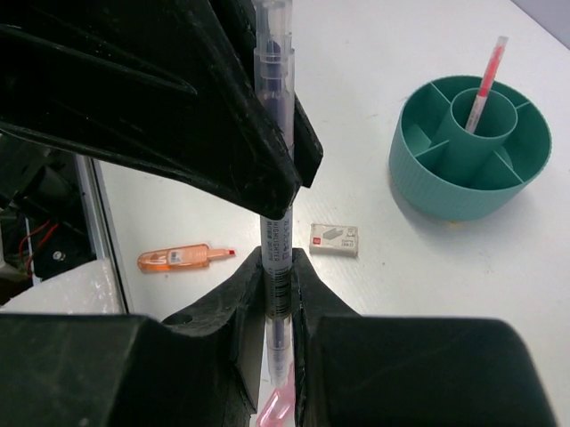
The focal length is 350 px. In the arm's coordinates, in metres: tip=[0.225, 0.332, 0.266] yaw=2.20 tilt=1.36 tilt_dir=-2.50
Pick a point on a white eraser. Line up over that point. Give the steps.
White eraser: pixel (329, 239)
Going straight down, the gripper lands at: (279, 255)
Error right in the image ≈ 0.032 m
Error up in the image ≈ 0.105 m
Image right, in the arm's axes = (cos(yaw), sin(yaw)) = (cos(2.20), sin(2.20)) = (-0.589, 0.808)
Image up, in the arm's axes = (-sin(yaw), cos(yaw)) = (-0.808, -0.589)
Move = error right × image right + error up × image up = 0.032 × (-0.589, 0.808) + 0.105 × (-0.808, -0.589) = (-0.104, -0.036) m
New position = tip + move = (0.225, 0.332) + (-0.104, -0.036) = (0.121, 0.296) m
Length of the move = √((-0.104)² + (-0.036)²) = 0.110 m
Already lined up (within 0.02 m)? 0.110 ≥ 0.02, so no
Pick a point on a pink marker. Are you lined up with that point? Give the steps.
Pink marker: pixel (487, 80)
Going straight down, the gripper lands at: (279, 255)
Error right in the image ≈ 0.183 m
Error up in the image ≈ 0.213 m
Image right, in the arm's axes = (cos(yaw), sin(yaw)) = (cos(2.20), sin(2.20)) = (-0.589, 0.808)
Image up, in the arm's axes = (-sin(yaw), cos(yaw)) = (-0.808, -0.589)
Move = error right × image right + error up × image up = 0.183 × (-0.589, 0.808) + 0.213 × (-0.808, -0.589) = (-0.280, 0.022) m
New position = tip + move = (0.225, 0.332) + (-0.280, 0.022) = (-0.055, 0.354) m
Length of the move = √((-0.280)² + 0.022²) = 0.281 m
Lined up (within 0.02 m)? 0.281 ≥ 0.02, so no
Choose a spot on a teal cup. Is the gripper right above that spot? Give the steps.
Teal cup: pixel (456, 173)
Going straight down, the gripper lands at: (279, 255)
Error right in the image ≈ 0.170 m
Error up in the image ≈ 0.160 m
Image right, in the arm's axes = (cos(yaw), sin(yaw)) = (cos(2.20), sin(2.20)) = (-0.589, 0.808)
Image up, in the arm's axes = (-sin(yaw), cos(yaw)) = (-0.808, -0.589)
Move = error right × image right + error up × image up = 0.170 × (-0.589, 0.808) + 0.160 × (-0.808, -0.589) = (-0.229, 0.043) m
New position = tip + move = (0.225, 0.332) + (-0.229, 0.043) = (-0.004, 0.375) m
Length of the move = √((-0.229)² + 0.043²) = 0.233 m
Lined up (within 0.02 m)? 0.233 ≥ 0.02, so no
